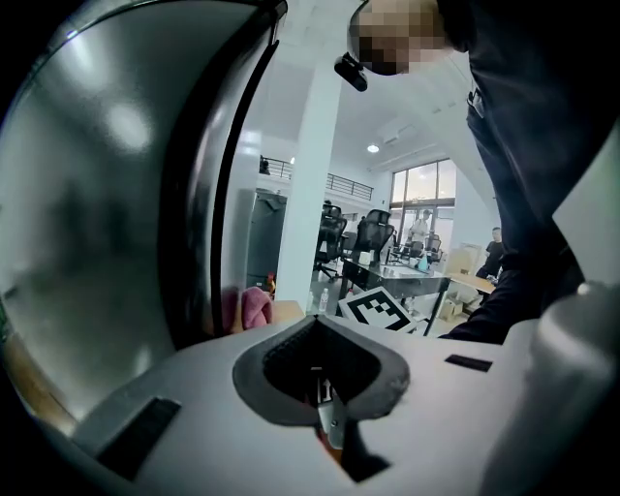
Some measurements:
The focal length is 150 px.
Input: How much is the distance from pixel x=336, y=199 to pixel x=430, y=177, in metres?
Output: 4.37
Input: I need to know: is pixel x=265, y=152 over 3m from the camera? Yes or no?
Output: yes
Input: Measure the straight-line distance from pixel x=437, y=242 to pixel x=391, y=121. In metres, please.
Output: 4.37
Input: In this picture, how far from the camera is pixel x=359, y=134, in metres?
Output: 4.82
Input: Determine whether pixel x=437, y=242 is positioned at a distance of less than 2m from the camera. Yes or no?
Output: no
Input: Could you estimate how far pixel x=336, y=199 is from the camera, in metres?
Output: 7.13
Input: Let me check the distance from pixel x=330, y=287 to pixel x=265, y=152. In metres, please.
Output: 6.52
